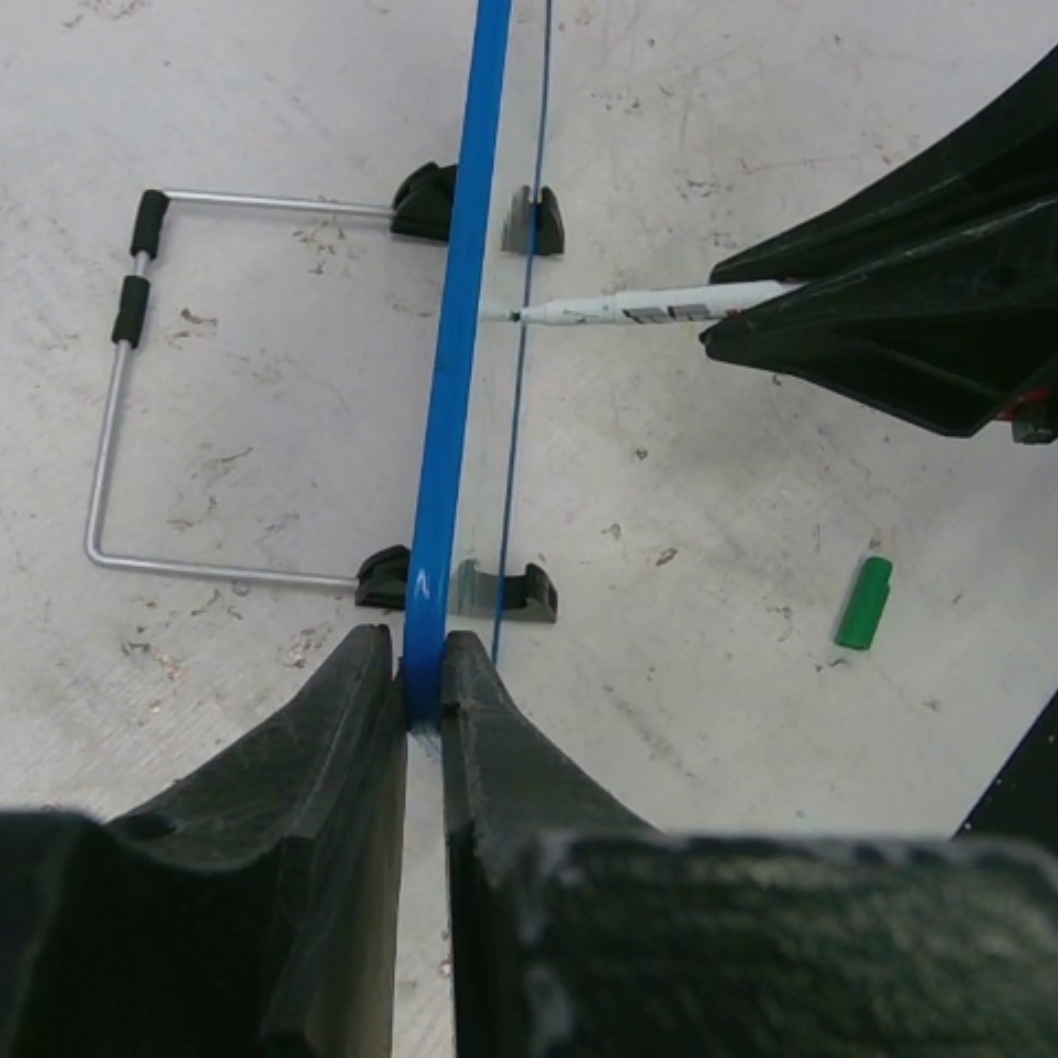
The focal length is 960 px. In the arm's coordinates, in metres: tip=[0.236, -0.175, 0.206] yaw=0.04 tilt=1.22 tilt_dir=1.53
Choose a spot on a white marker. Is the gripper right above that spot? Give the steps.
White marker: at (706, 303)
Spot straight below the gripper: (418, 649)
Gap right in the image ~ 0.095 m
Gap up in the image ~ 0.122 m
Image right, in the arm's axes = (cos(yaw), sin(yaw)) = (cos(0.04), sin(0.04)) = (0.999, 0.040)
Image up, in the arm's axes = (-sin(yaw), cos(yaw)) = (-0.040, 0.999)
Move = gap right * image right + gap up * image up = 0.095 * (0.999, 0.040) + 0.122 * (-0.040, 0.999) = (0.090, 0.126) m
Target = tip + move = (0.236, -0.175) + (0.090, 0.126) = (0.326, -0.049) m
Distance to move = sqrt(0.090**2 + 0.126**2) = 0.155 m
Lined up (within 0.02 m)? 0.155 >= 0.02, so no
